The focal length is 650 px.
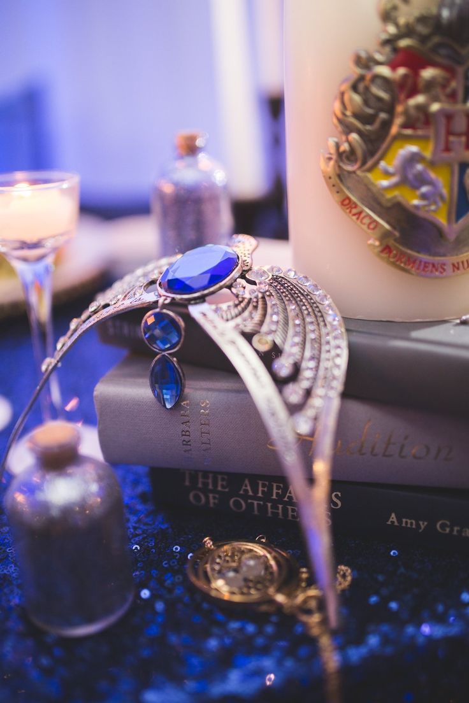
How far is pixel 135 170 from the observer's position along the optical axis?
1577 mm

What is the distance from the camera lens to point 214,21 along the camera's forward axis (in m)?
1.30

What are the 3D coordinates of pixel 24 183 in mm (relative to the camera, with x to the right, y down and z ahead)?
(-171, -137, 529)

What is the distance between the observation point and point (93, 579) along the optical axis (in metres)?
0.31

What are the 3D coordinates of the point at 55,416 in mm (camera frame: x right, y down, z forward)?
(-157, 57, 570)

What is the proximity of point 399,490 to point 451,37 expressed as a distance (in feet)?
0.79

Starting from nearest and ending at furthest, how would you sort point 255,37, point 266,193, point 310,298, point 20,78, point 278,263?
1. point 310,298
2. point 278,263
3. point 266,193
4. point 255,37
5. point 20,78

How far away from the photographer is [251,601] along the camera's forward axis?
0.32m

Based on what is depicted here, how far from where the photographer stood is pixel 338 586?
34 centimetres

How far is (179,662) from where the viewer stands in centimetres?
30

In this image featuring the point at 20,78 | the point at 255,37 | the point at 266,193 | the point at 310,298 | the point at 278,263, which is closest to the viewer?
the point at 310,298

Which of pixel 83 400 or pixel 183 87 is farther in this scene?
pixel 183 87

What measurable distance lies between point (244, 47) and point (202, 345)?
1011mm

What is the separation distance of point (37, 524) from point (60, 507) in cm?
1

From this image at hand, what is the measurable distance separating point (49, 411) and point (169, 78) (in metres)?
1.13

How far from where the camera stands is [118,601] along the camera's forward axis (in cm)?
32

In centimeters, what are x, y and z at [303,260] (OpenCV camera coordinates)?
(4, -6, 41)

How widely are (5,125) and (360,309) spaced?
1.33 m

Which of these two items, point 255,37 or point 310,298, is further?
point 255,37

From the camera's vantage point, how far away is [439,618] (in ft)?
1.05

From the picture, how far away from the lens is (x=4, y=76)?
1.48 meters

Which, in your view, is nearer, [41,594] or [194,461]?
[41,594]

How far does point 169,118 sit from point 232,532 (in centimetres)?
129
